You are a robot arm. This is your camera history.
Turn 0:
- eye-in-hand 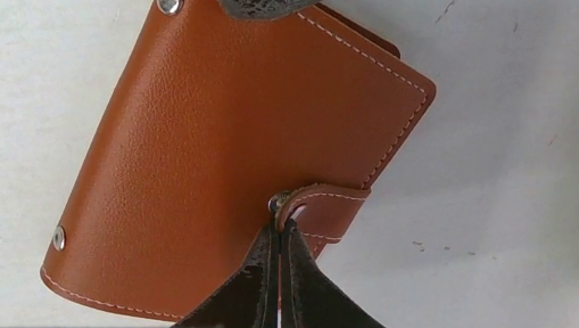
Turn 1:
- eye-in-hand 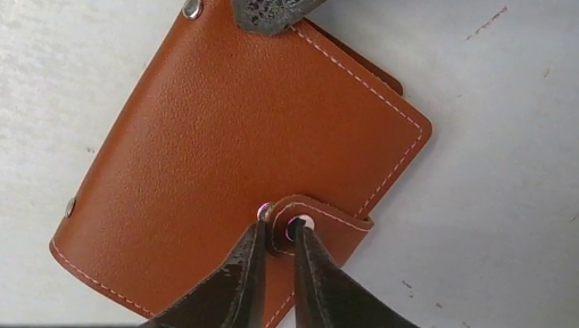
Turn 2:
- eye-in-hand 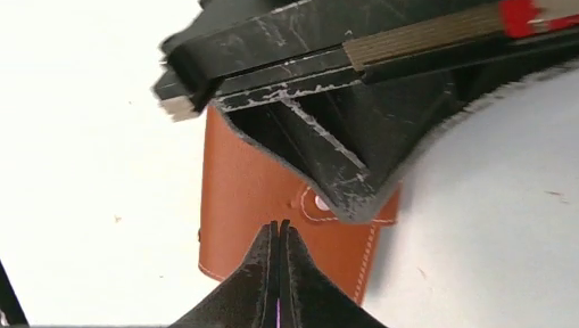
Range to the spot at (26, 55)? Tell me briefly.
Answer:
Close to 9.1in.
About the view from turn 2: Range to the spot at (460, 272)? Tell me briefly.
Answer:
Around 8.2in.
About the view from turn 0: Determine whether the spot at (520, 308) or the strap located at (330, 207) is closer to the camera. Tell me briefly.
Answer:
Should be the strap located at (330, 207).
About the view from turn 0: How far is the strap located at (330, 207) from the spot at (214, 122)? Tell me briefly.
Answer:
Looks like 1.8in.
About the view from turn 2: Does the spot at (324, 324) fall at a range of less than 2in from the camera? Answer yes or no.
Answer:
No.
